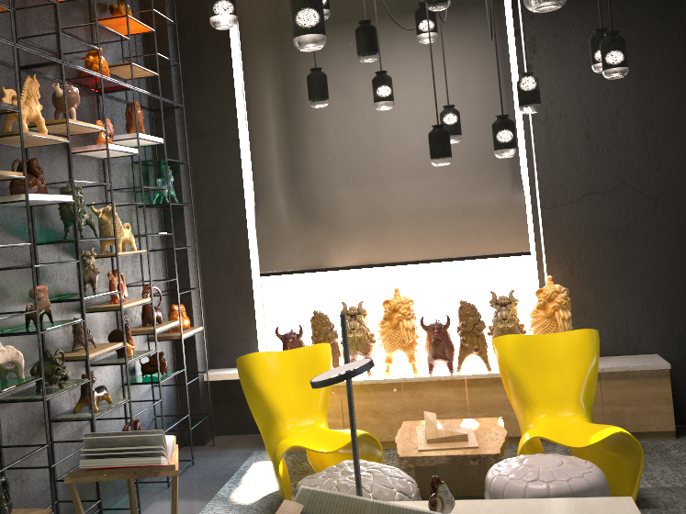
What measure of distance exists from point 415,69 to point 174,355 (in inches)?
118

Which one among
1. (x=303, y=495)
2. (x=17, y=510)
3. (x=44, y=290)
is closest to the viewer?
(x=303, y=495)

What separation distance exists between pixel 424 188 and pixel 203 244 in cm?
190

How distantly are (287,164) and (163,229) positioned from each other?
1.15 metres

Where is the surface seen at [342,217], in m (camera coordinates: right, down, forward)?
(-0.01, -0.32, 6.58)

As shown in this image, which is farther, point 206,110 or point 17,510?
point 206,110

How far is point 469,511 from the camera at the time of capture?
95.3 inches

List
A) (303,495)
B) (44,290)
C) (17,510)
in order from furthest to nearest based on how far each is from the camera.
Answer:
1. (44,290)
2. (17,510)
3. (303,495)

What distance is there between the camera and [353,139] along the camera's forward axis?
6.55 metres

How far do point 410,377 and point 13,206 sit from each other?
3.01 metres

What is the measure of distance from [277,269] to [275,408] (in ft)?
5.51

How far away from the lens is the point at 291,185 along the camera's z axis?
6.66m

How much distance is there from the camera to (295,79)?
658 cm

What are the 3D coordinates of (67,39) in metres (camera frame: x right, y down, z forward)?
(-1.78, -1.40, 5.10)

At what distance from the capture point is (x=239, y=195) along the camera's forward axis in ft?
22.1

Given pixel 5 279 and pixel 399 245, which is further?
pixel 399 245

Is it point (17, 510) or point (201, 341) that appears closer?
point (17, 510)

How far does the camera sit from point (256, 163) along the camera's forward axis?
22.0ft

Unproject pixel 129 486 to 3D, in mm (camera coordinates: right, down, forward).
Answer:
(-1173, 1253, 4467)

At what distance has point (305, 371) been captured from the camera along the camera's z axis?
5.44 metres

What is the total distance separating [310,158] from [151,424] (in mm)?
2418

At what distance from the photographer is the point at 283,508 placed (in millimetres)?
2059

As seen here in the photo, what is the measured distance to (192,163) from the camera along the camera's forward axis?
6.77m
